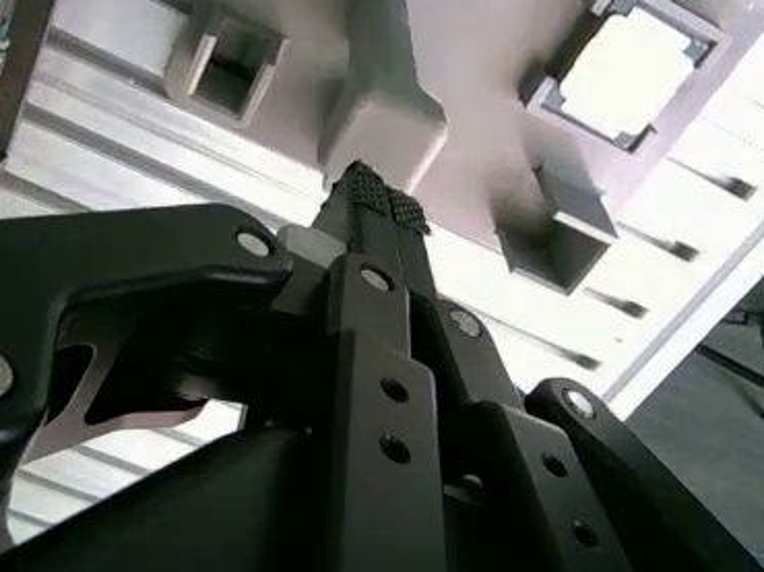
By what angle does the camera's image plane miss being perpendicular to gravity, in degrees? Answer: 34°.
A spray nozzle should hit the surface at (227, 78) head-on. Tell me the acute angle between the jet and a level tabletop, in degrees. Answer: 21°.
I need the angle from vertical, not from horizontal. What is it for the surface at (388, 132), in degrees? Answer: 88°.
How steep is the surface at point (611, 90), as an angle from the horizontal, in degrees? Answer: 4°.
